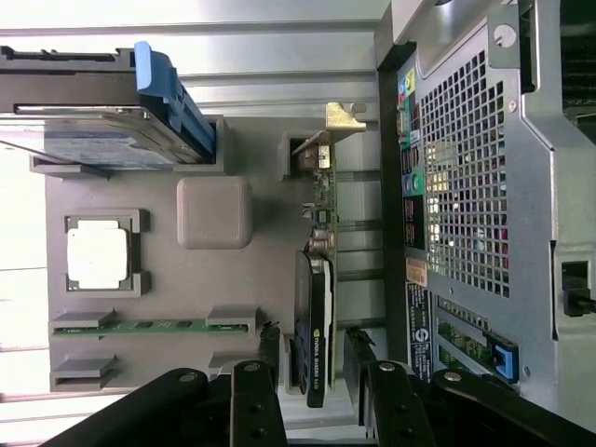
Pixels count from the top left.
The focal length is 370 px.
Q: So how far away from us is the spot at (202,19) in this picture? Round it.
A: 28 centimeters.
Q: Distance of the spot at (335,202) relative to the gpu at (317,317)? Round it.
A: 7 centimeters.
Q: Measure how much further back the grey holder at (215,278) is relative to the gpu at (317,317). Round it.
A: 7 centimeters.
